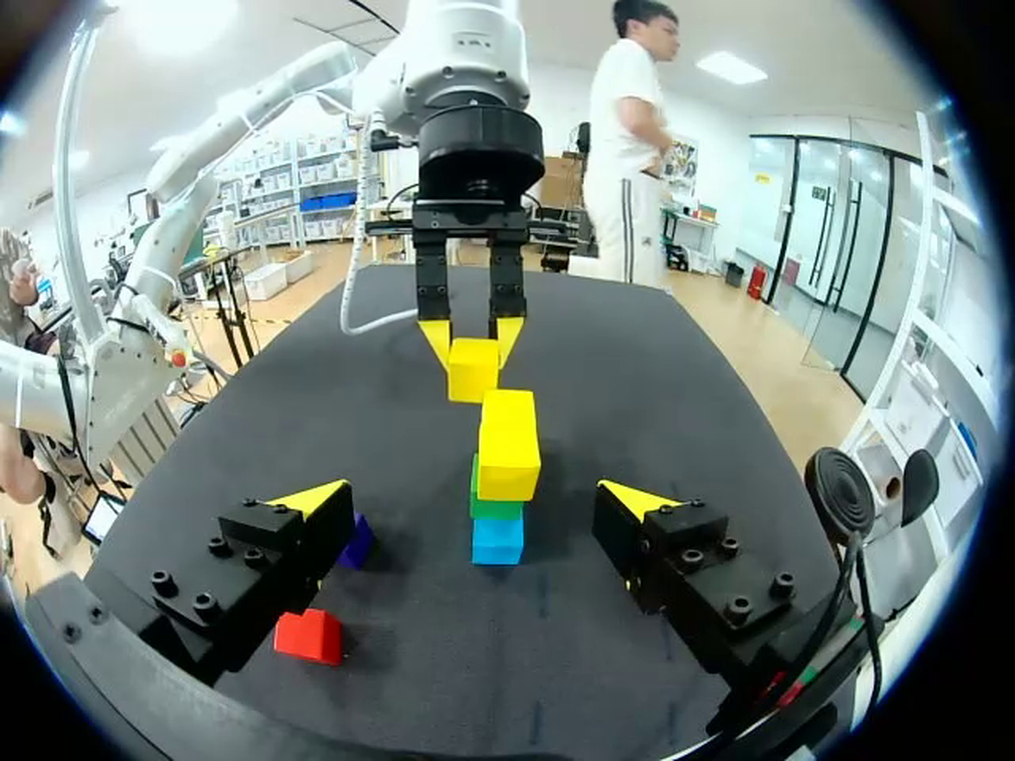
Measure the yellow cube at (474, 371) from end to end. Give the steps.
True size ≈ 4.0 cm
Endpoints: (474, 340), (474, 401)
Size in the image = 401 - 340 = 61 px
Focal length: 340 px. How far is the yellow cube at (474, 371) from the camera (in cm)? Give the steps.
Distance from the camera = focal length · true size / size in the image = 340 · 4.0 / 61 = 22.3 cm
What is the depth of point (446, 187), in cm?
17.8
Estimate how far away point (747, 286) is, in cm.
355.0
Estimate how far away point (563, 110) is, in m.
3.195
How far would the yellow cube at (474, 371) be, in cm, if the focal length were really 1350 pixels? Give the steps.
Distance from the camera = focal length · true size / size in the image = 1350 · 4.0 / 61 = 88.5 cm
